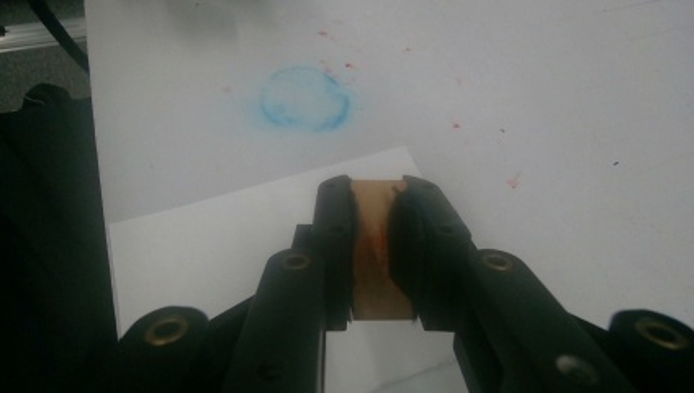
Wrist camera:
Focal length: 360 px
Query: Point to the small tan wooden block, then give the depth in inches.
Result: (375, 246), 4 inches
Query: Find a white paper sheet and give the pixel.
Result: (213, 238)
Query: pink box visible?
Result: No
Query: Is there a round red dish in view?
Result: No
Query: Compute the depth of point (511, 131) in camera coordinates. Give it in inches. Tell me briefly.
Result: Looks like 8 inches.
